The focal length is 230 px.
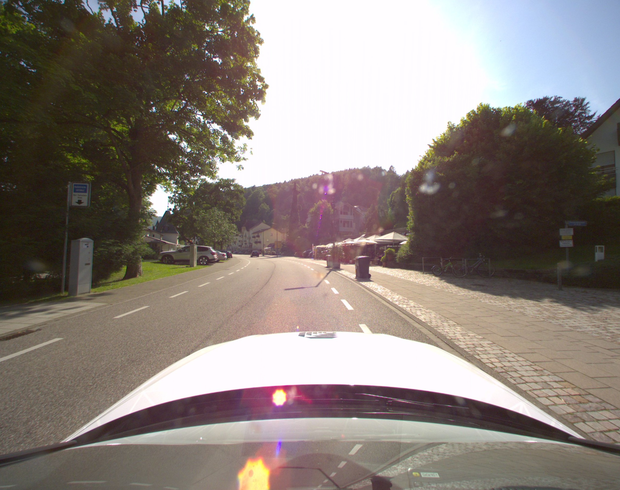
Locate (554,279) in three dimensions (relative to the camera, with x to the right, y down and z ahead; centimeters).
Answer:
(872, 127, 842)

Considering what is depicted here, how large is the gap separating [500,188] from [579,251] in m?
4.54

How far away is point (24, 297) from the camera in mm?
7644

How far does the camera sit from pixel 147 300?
6.84 metres

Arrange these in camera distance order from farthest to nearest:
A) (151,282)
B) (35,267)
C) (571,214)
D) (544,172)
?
(571,214) > (544,172) > (151,282) > (35,267)

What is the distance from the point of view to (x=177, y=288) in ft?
28.5

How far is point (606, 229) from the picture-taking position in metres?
14.8

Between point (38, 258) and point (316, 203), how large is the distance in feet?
173

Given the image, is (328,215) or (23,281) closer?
(23,281)

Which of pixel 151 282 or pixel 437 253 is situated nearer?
pixel 151 282

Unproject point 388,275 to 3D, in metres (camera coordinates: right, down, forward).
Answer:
(3.86, 1.63, 12.14)

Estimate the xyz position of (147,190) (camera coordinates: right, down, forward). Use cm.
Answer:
(-1093, -345, 1523)

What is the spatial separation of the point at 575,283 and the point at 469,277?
10.3 feet

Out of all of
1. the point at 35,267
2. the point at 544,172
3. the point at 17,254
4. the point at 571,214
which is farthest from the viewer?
the point at 571,214

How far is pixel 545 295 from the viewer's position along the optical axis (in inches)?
252

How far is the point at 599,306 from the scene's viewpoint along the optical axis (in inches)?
205

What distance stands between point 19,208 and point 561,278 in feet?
57.6

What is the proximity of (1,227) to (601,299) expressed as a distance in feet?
51.6

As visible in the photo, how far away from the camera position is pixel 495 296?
657cm

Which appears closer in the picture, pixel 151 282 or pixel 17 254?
pixel 17 254

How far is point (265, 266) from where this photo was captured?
20.0 metres

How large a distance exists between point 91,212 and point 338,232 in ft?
178

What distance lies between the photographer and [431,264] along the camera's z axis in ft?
45.4
